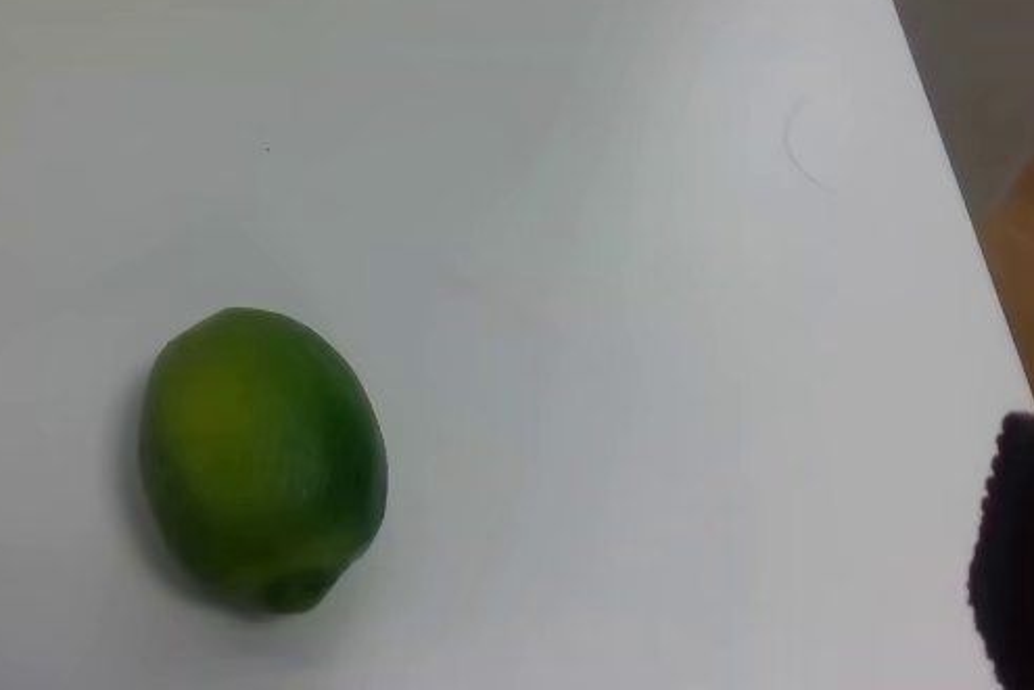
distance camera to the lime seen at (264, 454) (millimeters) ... 319
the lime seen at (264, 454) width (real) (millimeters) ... 62
